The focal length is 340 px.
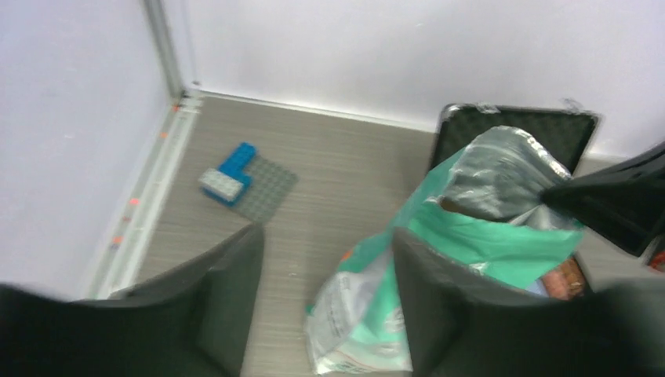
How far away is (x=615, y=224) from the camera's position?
0.253 meters

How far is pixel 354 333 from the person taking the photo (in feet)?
1.147

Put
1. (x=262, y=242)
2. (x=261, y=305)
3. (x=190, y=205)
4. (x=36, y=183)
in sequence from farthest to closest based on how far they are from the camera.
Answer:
1. (x=190, y=205)
2. (x=261, y=305)
3. (x=36, y=183)
4. (x=262, y=242)

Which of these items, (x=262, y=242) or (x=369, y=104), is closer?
(x=262, y=242)

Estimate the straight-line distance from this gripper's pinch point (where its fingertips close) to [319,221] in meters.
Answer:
0.484

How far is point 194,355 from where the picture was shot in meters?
0.072

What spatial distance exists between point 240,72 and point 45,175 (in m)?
0.423

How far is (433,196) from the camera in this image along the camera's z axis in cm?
24.5

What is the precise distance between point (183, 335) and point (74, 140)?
0.535m

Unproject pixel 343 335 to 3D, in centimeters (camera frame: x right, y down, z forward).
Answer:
(1.2, 16.3, 37.7)

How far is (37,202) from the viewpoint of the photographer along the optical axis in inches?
16.52

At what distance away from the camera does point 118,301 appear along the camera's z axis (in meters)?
0.062

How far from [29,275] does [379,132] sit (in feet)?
2.132

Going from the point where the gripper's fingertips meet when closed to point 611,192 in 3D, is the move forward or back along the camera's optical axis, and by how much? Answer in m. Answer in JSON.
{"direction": "forward", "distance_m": 0.095}

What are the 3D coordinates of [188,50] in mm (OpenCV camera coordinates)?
(-298, -287, 698)

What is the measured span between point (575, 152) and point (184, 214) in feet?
2.384

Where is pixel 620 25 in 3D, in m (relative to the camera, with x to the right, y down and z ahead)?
(0.529, -0.300, 0.616)

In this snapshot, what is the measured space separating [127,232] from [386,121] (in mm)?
579

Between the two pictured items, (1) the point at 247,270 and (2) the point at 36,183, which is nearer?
(1) the point at 247,270

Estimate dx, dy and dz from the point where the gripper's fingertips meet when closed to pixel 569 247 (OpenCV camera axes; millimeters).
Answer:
(183, 25, 105)

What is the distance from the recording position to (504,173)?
1.018 feet

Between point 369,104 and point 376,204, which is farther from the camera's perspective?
point 369,104

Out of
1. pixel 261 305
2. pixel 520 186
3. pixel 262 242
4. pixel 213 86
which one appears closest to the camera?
pixel 262 242

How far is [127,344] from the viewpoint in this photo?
0.053 m

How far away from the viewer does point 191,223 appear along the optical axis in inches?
23.24

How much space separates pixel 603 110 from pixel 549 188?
0.678m

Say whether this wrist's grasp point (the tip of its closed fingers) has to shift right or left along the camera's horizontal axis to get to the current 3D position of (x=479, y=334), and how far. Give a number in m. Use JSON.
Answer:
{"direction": "right", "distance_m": 0.029}
